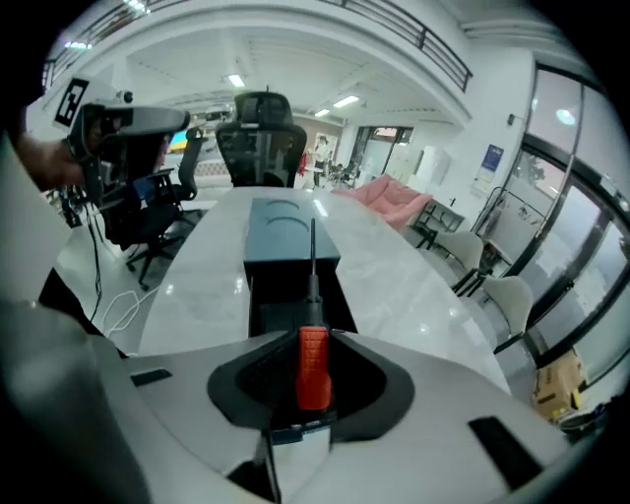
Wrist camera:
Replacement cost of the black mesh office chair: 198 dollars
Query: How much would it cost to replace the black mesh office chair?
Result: Replacing the black mesh office chair would cost 198 dollars.
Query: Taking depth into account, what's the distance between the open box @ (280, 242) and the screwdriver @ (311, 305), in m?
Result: 0.146m
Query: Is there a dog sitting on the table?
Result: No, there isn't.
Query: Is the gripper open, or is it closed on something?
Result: Closed on the red-handled tool.
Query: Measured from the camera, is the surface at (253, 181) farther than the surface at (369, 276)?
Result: yep
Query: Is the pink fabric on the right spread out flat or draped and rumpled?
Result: The pink fabric is draped and rumpled.
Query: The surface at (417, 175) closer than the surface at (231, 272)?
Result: nope
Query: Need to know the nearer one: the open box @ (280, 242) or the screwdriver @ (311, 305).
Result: the screwdriver
